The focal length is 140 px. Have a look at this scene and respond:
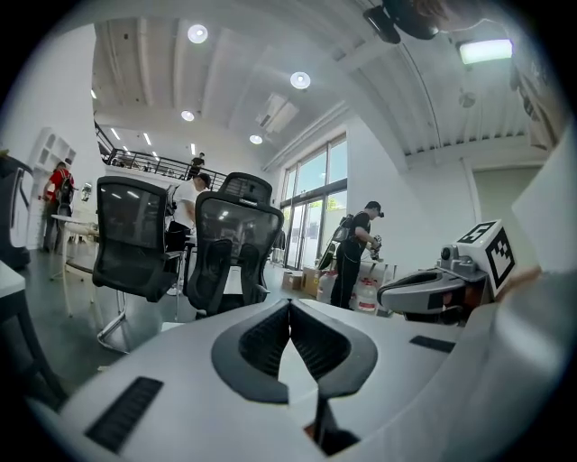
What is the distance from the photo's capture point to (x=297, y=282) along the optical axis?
2615mm

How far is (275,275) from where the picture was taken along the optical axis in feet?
11.808

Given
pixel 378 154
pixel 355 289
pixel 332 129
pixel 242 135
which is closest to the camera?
pixel 355 289

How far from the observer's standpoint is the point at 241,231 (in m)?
0.767

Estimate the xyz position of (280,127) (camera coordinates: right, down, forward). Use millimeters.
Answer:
(-248, -3901, 4300)

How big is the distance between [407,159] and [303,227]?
131.78 inches

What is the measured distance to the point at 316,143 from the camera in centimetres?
412.9

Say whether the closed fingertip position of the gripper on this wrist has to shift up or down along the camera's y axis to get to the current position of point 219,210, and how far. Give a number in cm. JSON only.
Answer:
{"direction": "up", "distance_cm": 17.2}

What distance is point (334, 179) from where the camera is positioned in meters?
3.683

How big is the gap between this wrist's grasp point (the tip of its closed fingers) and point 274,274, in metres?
3.719

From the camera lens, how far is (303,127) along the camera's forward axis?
13.881 ft

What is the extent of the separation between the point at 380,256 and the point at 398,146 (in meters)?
1.815

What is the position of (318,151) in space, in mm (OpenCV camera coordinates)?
(1101, -2902, 4334)

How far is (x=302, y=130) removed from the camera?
14.147 ft

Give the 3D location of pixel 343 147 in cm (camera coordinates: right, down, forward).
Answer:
(168.2, -255.6, 350.8)

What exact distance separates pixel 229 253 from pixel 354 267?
146.8cm

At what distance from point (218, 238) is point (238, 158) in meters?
6.057

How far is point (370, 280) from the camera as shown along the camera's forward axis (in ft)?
5.323

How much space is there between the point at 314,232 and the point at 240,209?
11.594ft

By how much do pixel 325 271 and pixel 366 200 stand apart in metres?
1.608

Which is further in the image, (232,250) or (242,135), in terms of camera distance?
(242,135)

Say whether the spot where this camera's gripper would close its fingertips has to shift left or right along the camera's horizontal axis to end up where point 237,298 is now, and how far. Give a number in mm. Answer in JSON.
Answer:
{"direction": "left", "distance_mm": 289}

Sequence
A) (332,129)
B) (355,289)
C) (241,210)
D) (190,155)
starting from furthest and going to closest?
(190,155), (332,129), (355,289), (241,210)

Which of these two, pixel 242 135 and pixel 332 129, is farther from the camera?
pixel 242 135

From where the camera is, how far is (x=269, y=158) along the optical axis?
600.2 cm

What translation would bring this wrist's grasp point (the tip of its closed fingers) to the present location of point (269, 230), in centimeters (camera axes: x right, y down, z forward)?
(-12.3, -6.9, 73.5)

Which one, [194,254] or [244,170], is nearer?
[194,254]
